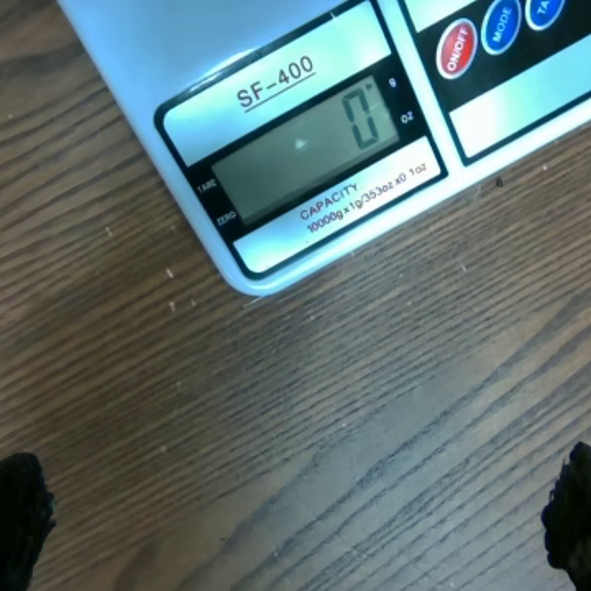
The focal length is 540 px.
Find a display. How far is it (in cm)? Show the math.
Position in the image: (299, 156)
Edge pixels: (229, 195), (386, 107)
Apparent size = √((386 - 229)² + (195 - 107)²) = 180 px
Actual size ≈ 5.1 cm
Distance from the camera = focal length × actual size / apparent size = 540 × 5.1 / 180 = 15.3 cm
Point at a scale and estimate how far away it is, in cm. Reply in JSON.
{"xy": [325, 112], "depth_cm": 14.8}
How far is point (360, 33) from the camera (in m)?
0.143
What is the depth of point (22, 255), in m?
0.166
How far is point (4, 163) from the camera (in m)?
0.160
